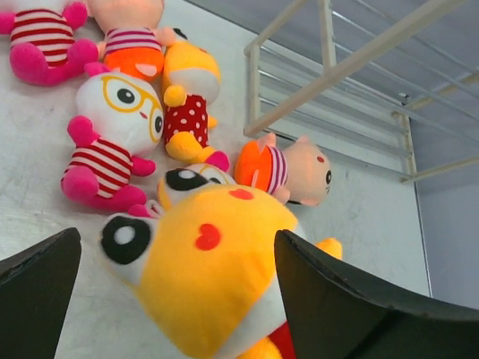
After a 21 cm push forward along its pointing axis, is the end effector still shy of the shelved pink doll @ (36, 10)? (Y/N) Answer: Y
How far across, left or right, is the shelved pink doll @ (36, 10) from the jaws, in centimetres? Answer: left 19.0 cm
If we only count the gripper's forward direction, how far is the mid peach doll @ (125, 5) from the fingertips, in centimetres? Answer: 40.8 cm
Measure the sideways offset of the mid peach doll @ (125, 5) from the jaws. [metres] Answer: left 0.088 m
